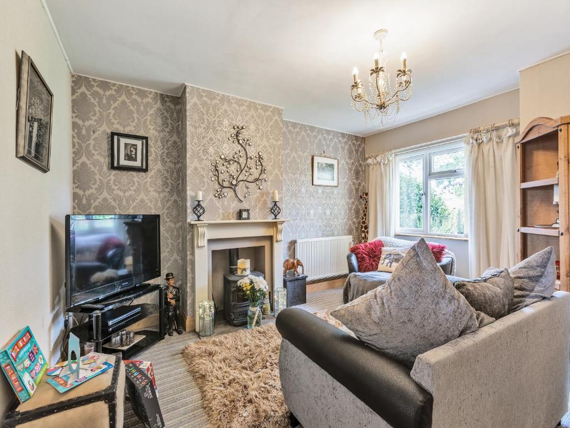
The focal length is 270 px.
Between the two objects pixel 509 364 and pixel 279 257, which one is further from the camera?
pixel 279 257

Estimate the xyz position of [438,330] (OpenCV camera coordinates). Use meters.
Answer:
(0.57, 0.43, 1.00)

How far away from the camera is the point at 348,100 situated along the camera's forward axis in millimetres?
3342

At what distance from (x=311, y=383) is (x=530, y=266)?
130cm

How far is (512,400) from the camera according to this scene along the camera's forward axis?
117cm

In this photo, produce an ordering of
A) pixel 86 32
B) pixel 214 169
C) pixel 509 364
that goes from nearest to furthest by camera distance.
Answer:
pixel 509 364 → pixel 86 32 → pixel 214 169

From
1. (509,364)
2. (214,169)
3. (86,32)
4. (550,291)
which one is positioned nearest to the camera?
(509,364)

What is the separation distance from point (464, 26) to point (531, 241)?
80.6 inches

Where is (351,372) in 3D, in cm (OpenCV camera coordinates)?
(26, 61, 104)

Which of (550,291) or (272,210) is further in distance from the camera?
(272,210)

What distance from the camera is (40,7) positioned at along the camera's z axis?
1725 millimetres

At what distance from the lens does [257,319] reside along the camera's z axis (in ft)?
9.61

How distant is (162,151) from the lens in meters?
3.08

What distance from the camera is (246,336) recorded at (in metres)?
2.66

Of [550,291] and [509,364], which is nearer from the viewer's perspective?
[509,364]

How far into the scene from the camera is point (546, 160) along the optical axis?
2.53m

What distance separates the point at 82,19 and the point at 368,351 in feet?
9.08

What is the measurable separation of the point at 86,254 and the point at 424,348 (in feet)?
7.61

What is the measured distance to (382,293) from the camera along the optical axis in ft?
3.58

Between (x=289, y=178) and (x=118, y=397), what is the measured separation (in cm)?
333

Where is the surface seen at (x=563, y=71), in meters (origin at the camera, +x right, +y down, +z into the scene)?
(2.45, -1.25, 2.39)

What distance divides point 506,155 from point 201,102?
3510 millimetres

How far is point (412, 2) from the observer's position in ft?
5.80
